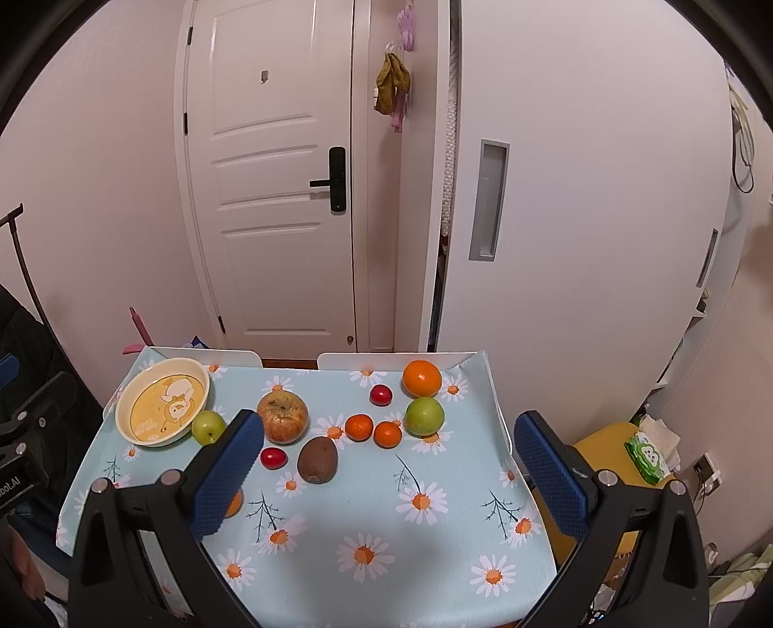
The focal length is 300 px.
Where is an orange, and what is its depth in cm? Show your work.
Location: (422, 380)
Edges: (402, 378), (441, 378)
Size in pixels = 441 − 402 = 39 px
True size ≈ 5.9 cm
Distance from the camera = focal length × true size / size in pixels = 300 × 5.9 / 39 = 45.4 cm
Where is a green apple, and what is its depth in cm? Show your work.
Location: (425, 415)
Edges: (405, 417), (444, 417)
Size in pixels = 444 − 405 = 39 px
True size ≈ 5.1 cm
Distance from the camera = focal length × true size / size in pixels = 300 × 5.1 / 39 = 39.2 cm
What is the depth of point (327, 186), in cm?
109.3
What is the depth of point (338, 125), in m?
0.947
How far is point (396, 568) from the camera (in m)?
0.237
